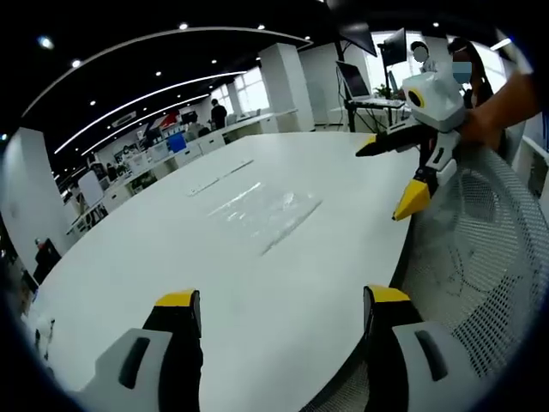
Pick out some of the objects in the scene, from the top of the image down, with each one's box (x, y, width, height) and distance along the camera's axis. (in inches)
black computer monitor: [336, 61, 34, 37]; 30.9 in
black computer monitor: [181, 111, 16, 13]; 186.5 in
blue box: [168, 132, 18, 21]; 86.4 in
clear plastic bag: [208, 182, 114, 73]; 14.4 in

